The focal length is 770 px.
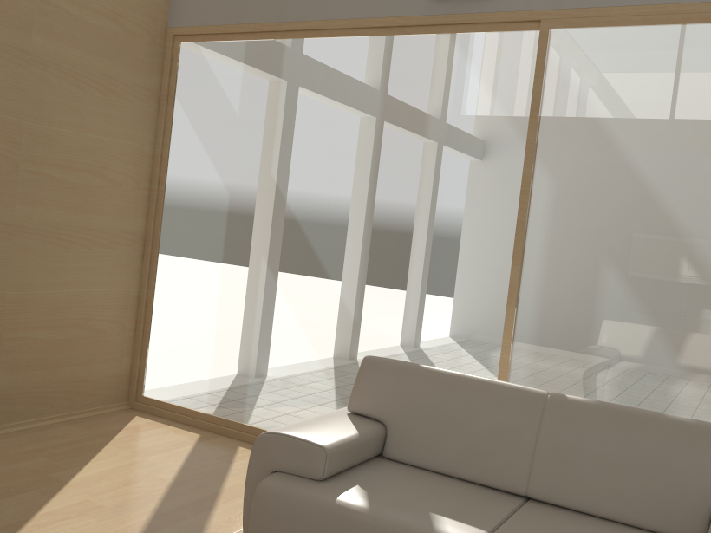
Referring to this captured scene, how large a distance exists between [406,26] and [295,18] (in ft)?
2.52

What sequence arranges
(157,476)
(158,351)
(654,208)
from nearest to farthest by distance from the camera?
1. (654,208)
2. (157,476)
3. (158,351)

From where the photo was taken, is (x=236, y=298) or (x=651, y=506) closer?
(x=651, y=506)

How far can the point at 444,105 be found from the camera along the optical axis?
437cm

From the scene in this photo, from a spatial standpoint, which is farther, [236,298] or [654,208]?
[236,298]

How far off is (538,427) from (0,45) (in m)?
3.46

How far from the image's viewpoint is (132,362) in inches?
213

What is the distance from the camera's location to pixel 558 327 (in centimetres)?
403

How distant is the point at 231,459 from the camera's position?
14.9 feet

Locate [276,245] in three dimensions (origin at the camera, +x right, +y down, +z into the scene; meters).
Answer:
(-0.51, -0.13, 4.89)

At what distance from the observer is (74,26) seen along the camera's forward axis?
461 cm

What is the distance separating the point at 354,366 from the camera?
15.1ft

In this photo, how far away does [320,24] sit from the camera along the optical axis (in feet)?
15.5

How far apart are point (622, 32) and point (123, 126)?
3.13 meters

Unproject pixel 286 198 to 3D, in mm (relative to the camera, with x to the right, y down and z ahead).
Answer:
(-438, -435, 4859)

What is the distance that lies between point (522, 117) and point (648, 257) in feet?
3.23

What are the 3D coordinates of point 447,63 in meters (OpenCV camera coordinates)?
(0.52, -1.15, 4.36)

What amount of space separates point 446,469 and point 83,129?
10.1 ft

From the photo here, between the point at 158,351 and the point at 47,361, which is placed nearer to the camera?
the point at 47,361

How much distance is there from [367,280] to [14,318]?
6.92 feet

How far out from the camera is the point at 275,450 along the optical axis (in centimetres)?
314

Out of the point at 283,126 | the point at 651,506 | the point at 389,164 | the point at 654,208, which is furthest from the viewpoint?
the point at 283,126

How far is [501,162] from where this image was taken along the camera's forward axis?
13.8 ft
